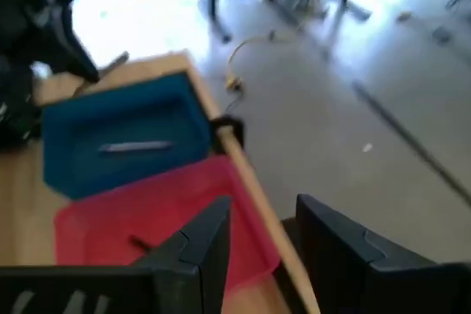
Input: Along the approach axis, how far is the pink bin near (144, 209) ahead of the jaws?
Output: around 30.3 centimetres
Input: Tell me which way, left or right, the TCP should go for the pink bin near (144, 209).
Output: left
